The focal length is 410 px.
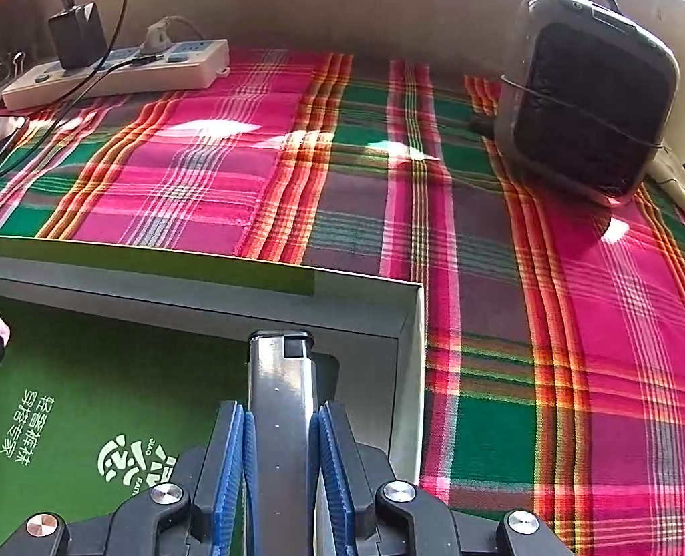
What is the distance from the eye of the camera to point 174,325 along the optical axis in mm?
160

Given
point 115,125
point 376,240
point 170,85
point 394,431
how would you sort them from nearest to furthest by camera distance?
1. point 394,431
2. point 376,240
3. point 115,125
4. point 170,85

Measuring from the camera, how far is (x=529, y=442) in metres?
0.144

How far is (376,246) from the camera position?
205 mm

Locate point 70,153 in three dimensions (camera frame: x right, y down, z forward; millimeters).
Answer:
(-199, -100, 249)

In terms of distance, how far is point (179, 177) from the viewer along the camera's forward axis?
230 mm

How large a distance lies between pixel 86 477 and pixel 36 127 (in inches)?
13.24

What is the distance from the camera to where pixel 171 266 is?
0.482 ft

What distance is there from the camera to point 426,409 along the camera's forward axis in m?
0.151

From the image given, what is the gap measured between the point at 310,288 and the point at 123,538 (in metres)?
0.107

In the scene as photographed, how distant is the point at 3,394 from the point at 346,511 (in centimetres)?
16.0

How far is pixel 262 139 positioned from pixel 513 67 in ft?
0.583

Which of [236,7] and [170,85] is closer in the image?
[170,85]

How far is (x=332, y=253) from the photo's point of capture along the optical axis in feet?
0.651

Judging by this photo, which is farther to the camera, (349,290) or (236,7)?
(236,7)

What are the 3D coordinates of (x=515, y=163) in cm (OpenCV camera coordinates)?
(12.4, -8.2, 26.6)

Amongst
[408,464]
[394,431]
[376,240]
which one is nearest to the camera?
[408,464]

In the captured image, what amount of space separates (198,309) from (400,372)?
0.279 feet

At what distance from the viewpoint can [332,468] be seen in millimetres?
87

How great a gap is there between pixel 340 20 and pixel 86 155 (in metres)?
0.305

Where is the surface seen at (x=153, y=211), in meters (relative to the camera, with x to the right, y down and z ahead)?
(-0.103, -0.038, 0.209)

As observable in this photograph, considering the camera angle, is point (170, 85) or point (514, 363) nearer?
point (514, 363)

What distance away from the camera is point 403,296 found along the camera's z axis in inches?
5.73
